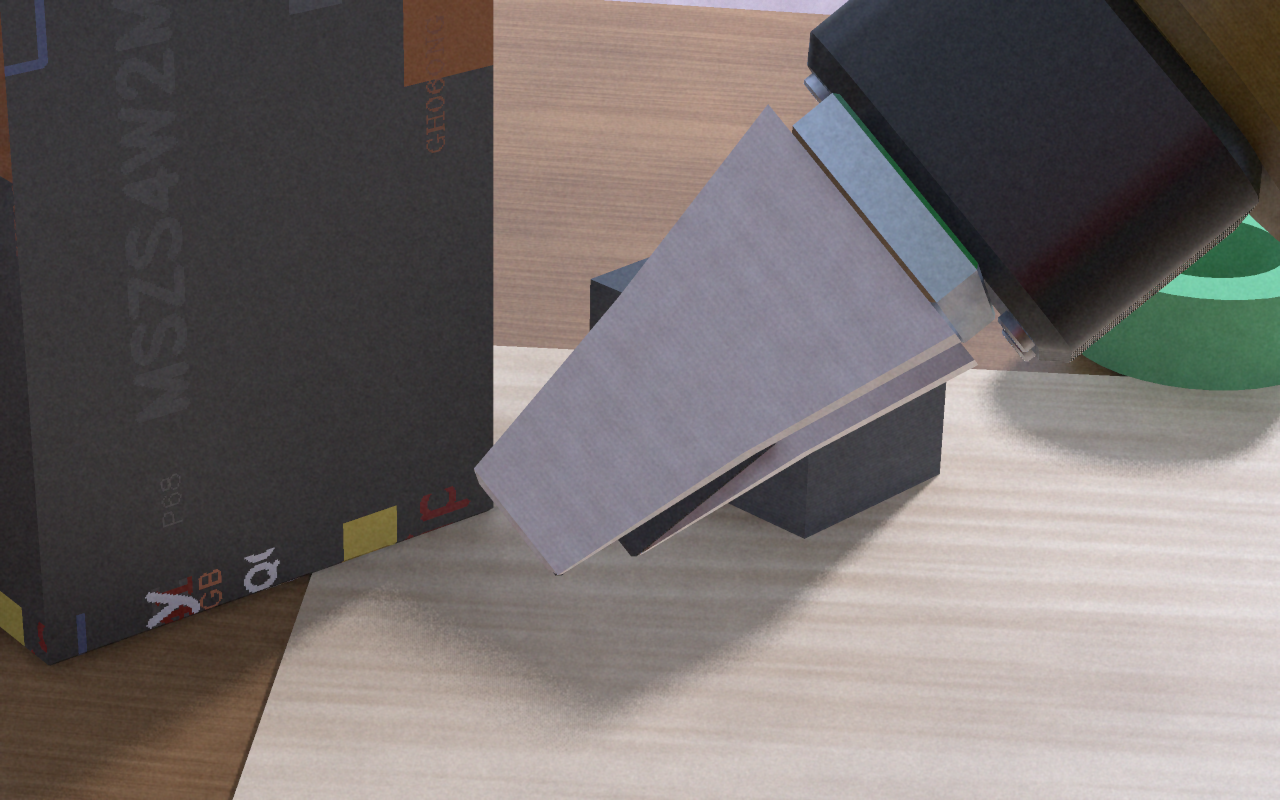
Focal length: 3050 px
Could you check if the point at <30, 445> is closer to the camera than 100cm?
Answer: yes
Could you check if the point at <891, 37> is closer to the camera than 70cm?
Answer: yes
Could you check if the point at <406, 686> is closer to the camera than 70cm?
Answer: yes
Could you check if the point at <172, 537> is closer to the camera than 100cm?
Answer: yes
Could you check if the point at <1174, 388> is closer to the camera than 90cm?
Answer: yes
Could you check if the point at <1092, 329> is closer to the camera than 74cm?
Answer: yes
